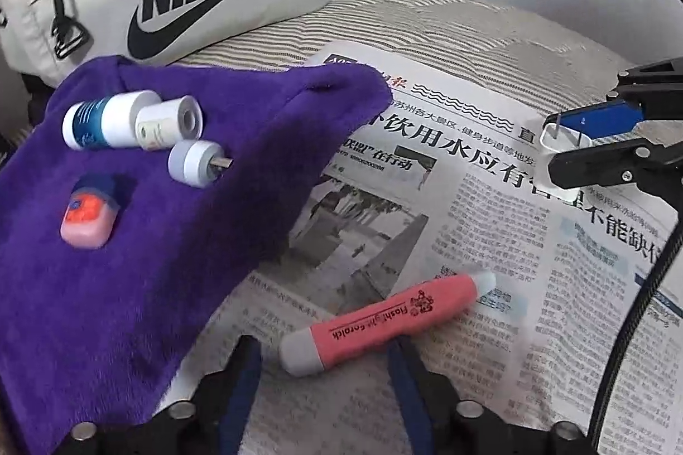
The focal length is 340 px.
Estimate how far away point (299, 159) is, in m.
0.148
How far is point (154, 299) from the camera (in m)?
0.104
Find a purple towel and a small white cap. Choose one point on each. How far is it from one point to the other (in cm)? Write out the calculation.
Purple towel: at (80, 334), depth ≈ 13.3 cm
Small white cap: at (301, 359), depth ≈ 11.8 cm
Difference in the image plane ≈ 11.0 cm
Depth difference = 13.3 - 11.8 = 1.5 cm
Total distance = sqrt(difference in the image plane^2 + depth difference^2) = sqrt(11.0^2 + 1.5^2) = 11.1 cm
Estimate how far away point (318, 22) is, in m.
0.262
